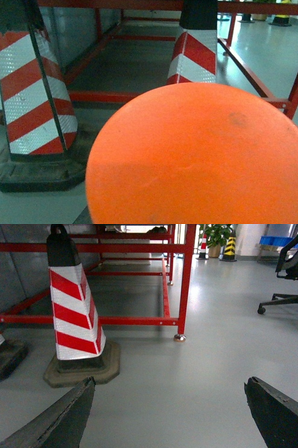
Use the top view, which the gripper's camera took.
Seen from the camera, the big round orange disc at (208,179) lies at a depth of 67mm.
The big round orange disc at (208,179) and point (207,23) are 737mm apart.
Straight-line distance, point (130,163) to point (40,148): 854mm.
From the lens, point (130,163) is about 73mm away.
